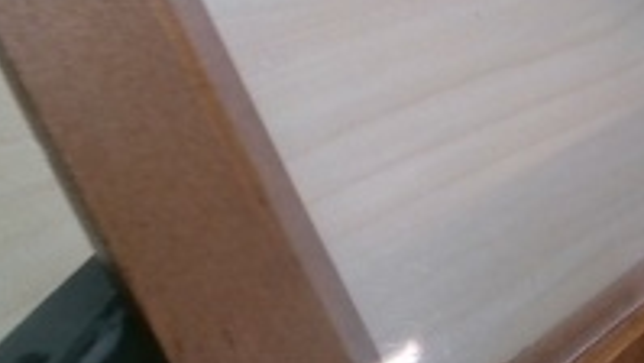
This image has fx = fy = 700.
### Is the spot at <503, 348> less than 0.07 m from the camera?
no

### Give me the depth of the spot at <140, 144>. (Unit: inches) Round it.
Looks like 3 in.

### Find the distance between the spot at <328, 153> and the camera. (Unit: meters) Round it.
That's 0.17 m.

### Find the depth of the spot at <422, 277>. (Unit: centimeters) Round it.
It's roughly 16 cm from the lens.

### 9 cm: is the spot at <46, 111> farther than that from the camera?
no

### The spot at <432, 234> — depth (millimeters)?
The camera is 166 mm from the spot at <432, 234>.

